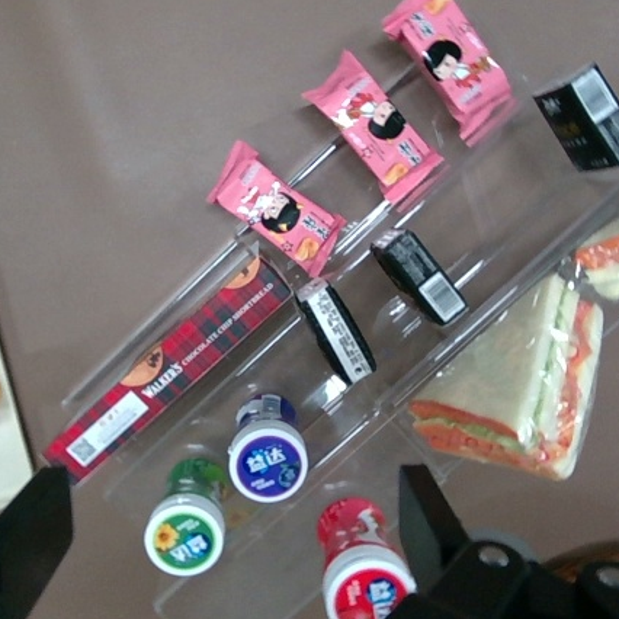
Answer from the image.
<question>If you crop this photo a little at a time from the top edge, which of the red cap @ column 363, row 590 or the triangular wedge sandwich @ column 515, row 381 gets cut off first?</question>
<answer>the triangular wedge sandwich</answer>
<question>To close the sideways distance to the red cap @ column 363, row 590, should the arm shift right or left as seen by the wrist camera?</question>
<answer>right</answer>
<question>Is the gripper's horizontal pixel coordinate smaller or larger than the triangular wedge sandwich @ column 515, row 381's, when x is measured from the left edge of the camera image?</question>
<answer>smaller</answer>
<question>If the red cap @ column 363, row 590 shifted slightly left in the frame, would the horizontal distance between the red cap @ column 363, row 590 and the triangular wedge sandwich @ column 515, row 381 shrink?</question>
<answer>no</answer>
